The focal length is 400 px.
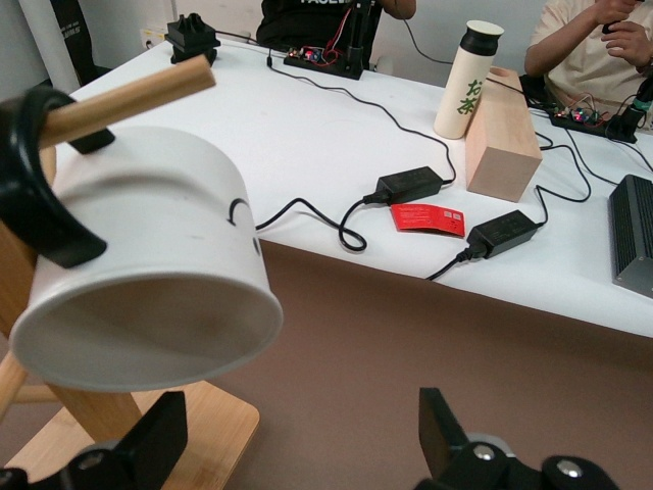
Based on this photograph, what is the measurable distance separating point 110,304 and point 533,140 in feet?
2.289

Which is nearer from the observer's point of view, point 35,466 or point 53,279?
point 53,279

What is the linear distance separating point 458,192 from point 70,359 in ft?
2.117

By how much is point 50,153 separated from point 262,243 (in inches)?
15.30

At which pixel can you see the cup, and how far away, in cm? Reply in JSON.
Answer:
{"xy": [142, 276], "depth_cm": 12.2}

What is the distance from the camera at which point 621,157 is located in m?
0.871

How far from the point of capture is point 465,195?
0.687 meters

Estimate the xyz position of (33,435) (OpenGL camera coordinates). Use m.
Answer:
(-0.256, -0.160, -0.339)

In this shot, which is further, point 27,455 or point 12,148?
point 27,455

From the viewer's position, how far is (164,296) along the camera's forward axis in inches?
7.18

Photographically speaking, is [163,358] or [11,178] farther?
[163,358]

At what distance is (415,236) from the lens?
0.597 m

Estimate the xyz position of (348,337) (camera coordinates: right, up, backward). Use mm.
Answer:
(21, -100, -450)

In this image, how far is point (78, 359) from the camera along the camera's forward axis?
0.519 ft

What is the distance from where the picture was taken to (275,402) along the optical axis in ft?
1.265

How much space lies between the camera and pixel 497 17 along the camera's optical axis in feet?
5.416

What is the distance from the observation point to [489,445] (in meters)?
0.106

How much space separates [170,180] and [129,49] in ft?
7.629
